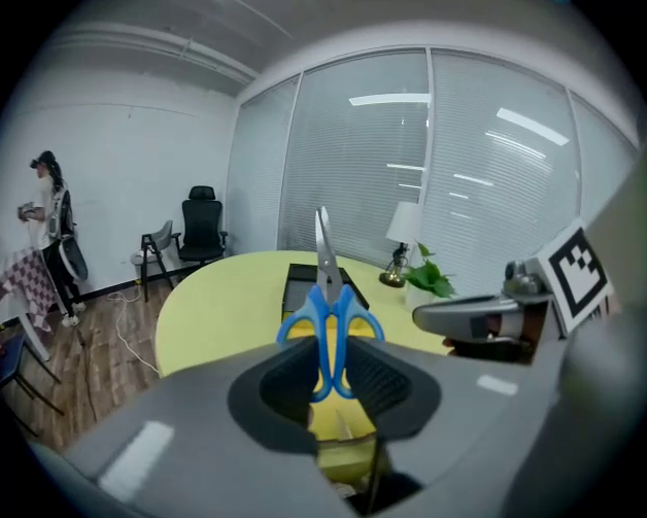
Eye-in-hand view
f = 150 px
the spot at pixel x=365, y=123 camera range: 83.2 centimeters
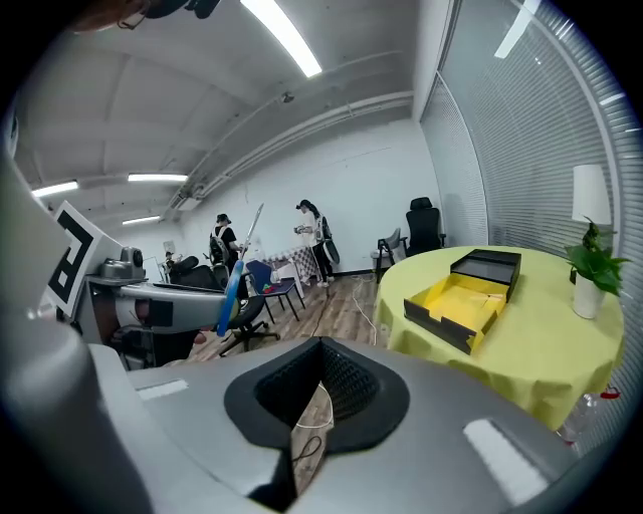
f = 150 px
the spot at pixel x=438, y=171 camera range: 168.7 centimeters
